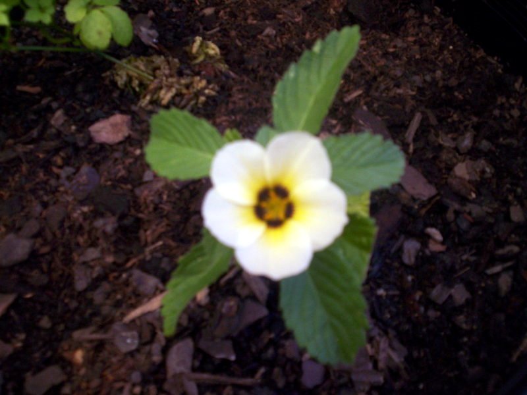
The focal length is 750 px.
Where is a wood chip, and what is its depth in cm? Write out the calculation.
Position in the image: (145, 308)
Endpoints: (122, 321), (166, 293)
Apparent span = √((166 − 122)² + (321 − 293)²) = 52 px
Physical span ≈ 2.2 cm
Depth = focal length × physical span ÷ apparent span = 750 × 2.2 ÷ 52 = 31.7 cm
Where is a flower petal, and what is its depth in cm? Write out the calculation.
Position in the image: (277, 253)
Endpoints: (240, 264), (310, 243)
Apparent span = √((310 − 240)² + (264 − 243)²) = 73 px
Physical span ≈ 2.4 cm
Depth = focal length × physical span ÷ apparent span = 750 × 2.4 ÷ 73 = 24.7 cm
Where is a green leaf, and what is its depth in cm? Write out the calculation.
Position in the image: (331, 296)
Endpoints: (314, 357), (355, 216)
Apparent span = √((355 − 314)² + (357 − 216)²) = 147 px
Physical span ≈ 5.0 cm
Depth = focal length × physical span ÷ apparent span = 750 × 5.0 ÷ 147 = 25.5 cm
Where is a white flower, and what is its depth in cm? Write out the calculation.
Position in the image: (274, 203)
Endpoints: (267, 145), (287, 276)
Apparent span = √((287 − 267)² + (276 − 145)²) = 133 px
Physical span ≈ 4.3 cm
Depth = focal length × physical span ÷ apparent span = 750 × 4.3 ÷ 133 = 24.2 cm
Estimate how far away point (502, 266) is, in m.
0.33
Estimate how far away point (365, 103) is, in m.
0.38
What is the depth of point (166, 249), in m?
0.33
